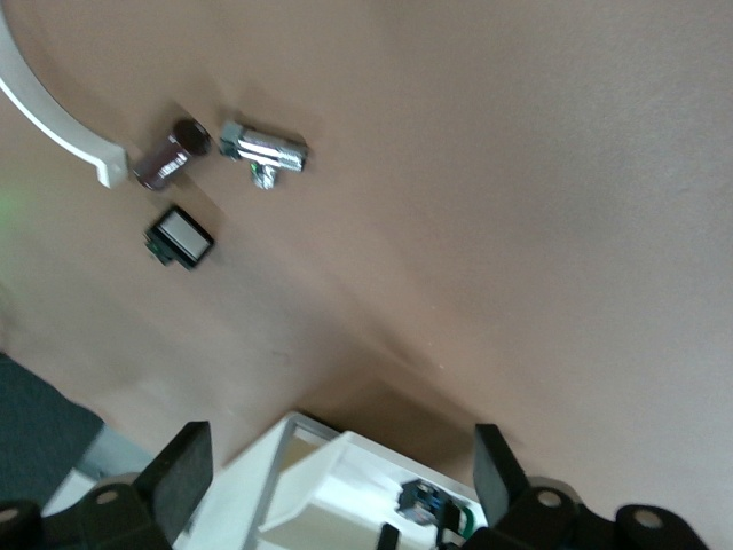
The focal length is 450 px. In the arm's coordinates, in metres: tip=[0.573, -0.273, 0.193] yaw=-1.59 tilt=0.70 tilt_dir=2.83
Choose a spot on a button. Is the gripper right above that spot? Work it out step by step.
Button: pixel (422, 502)
Going straight down, the gripper lands at: (419, 174)
Offset right in the picture ≈ 0.034 m
Offset up in the picture ≈ -0.301 m
Picture right, in the arm's axes = (cos(yaw), sin(yaw)) = (cos(-1.59), sin(-1.59)) = (-0.019, -1.000)
Picture up, in the arm's axes = (-sin(yaw), cos(yaw)) = (1.000, -0.019)
Move = offset right × picture right + offset up × picture up = 0.034 × (-0.019, -1.000) + (-0.301) × (1.000, -0.019) = (-0.302, -0.028) m
Goal = tip + move = (0.573, -0.273) + (-0.302, -0.028) = (0.271, -0.301) m
Distance to move = √((-0.302)² + (-0.028)²) = 0.303 m
Lined up (within 0.02 m)? 0.303 ≥ 0.02, so no
